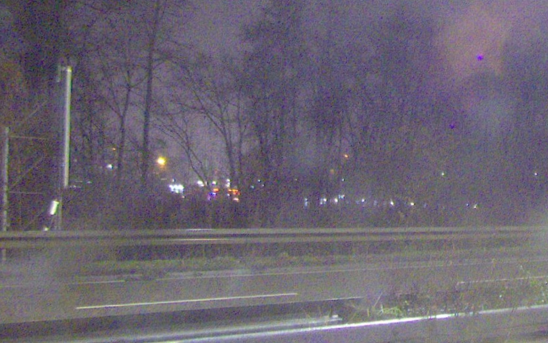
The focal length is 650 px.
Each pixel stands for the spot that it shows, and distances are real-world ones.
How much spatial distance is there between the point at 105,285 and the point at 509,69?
156 feet

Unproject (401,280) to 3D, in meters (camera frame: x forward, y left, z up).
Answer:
(4.00, -0.79, -0.66)

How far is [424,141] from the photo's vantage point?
22.4m

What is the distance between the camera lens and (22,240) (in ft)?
42.6

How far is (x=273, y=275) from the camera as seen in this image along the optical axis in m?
11.9

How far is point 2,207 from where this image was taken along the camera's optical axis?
16.6 m

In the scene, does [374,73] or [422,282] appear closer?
[422,282]

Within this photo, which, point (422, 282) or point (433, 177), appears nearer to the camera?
point (422, 282)

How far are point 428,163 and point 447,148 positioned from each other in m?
2.33

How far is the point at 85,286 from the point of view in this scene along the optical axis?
10745 millimetres

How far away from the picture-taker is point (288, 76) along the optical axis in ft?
137

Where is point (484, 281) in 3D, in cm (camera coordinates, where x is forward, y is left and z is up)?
(418, -140, -71)

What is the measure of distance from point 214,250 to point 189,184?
1.74 meters

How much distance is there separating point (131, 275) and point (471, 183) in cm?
1277

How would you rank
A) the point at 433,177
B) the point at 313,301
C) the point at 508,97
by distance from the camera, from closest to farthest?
the point at 313,301, the point at 433,177, the point at 508,97

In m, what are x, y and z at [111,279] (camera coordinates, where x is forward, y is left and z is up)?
(12.74, 2.84, -1.89)

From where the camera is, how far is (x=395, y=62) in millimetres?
38347

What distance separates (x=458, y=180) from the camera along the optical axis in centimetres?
2593

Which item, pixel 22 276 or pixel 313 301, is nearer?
pixel 313 301

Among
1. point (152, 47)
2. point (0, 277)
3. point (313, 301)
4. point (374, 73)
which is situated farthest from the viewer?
point (152, 47)

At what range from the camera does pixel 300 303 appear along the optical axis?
27.9 ft

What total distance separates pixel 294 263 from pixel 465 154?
961cm

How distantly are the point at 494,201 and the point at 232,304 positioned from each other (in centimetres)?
1750
